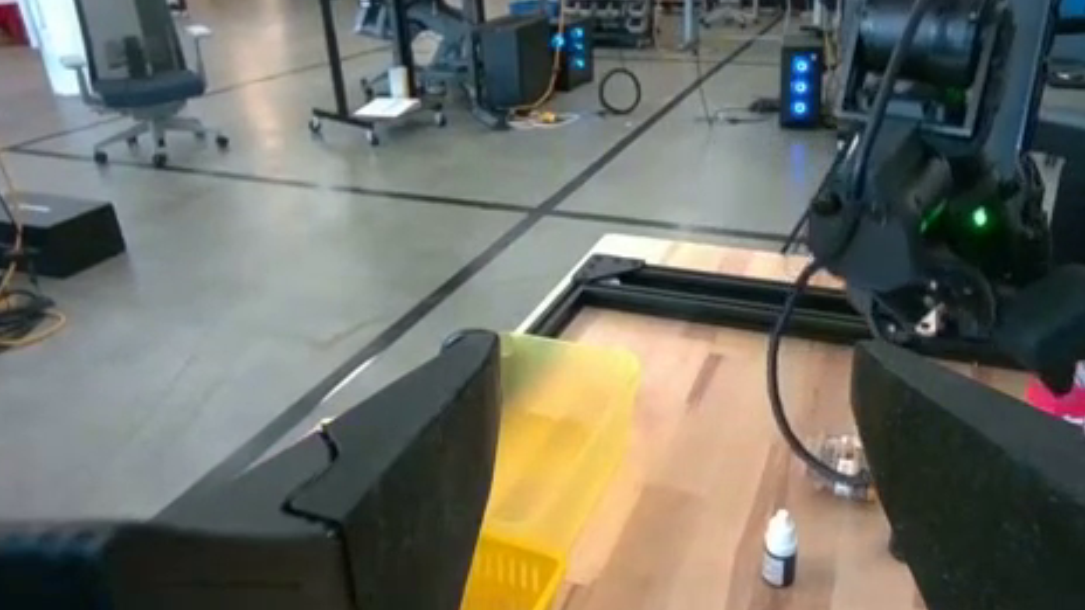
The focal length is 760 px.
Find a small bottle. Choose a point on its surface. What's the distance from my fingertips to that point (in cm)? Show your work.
Where the fingertips would meet: at (680, 368), depth ~ 11.0 cm
Small bottle: at (777, 569), depth ~ 43.6 cm
Forward = object depth - fingertip depth = 43.6 - 11.0 = 32.6 cm
Right of the fingertips ~ 8.7 cm
Down from the fingertips ~ 17.3 cm
Total distance = sqrt(forward**2 + right**2 + down**2) = sqrt(32.6**2 + 8.7**2 + 17.3**2) = 37.9 cm
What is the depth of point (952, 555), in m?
0.081
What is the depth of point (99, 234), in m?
2.923
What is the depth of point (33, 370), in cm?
224.0
